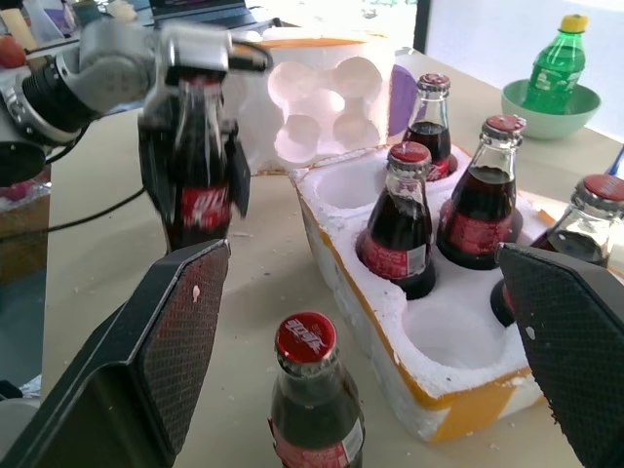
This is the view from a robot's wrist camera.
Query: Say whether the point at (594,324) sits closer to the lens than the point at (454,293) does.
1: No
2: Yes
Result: 2
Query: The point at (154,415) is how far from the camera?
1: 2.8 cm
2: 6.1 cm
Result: 2
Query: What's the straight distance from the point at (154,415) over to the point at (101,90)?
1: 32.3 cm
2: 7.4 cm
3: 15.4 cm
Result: 1
